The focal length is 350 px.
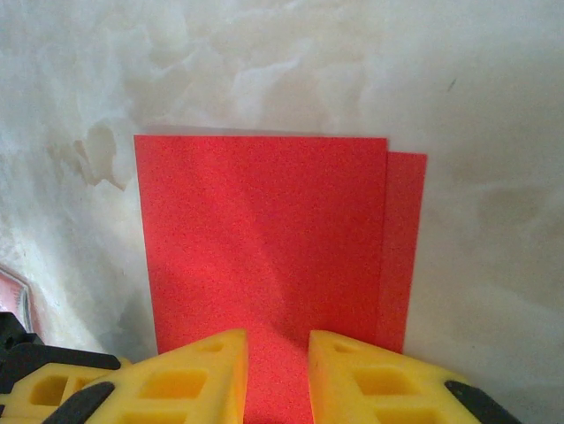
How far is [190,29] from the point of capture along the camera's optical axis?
100 mm

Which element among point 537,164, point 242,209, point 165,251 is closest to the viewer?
point 537,164

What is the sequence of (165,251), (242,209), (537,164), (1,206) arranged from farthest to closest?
(1,206) > (165,251) > (242,209) > (537,164)

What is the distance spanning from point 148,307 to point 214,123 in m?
0.088

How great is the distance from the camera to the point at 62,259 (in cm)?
20.3

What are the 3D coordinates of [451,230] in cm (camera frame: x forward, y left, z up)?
(6.6, -3.2, -0.4)

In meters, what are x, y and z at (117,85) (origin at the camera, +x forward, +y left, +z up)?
(0.130, 0.062, 0.048)

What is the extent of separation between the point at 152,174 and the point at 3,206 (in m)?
0.216

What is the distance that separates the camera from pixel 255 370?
0.109 m

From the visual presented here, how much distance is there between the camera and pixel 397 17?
0.065 metres

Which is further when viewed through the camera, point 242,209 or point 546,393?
point 242,209

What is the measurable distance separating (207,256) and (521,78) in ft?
0.305

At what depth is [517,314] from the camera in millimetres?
61

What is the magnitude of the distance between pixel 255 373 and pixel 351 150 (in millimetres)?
77

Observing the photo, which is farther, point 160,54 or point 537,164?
point 160,54

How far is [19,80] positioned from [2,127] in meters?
0.056

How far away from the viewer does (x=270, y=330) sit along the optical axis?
101 millimetres

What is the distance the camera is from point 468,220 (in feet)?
0.209

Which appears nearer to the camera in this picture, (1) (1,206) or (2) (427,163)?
(2) (427,163)

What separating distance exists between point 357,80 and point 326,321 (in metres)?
0.057

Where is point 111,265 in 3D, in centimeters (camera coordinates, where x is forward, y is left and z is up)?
(16.1, 8.0, -2.5)

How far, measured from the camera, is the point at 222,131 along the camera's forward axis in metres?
0.099

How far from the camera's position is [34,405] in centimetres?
12.0
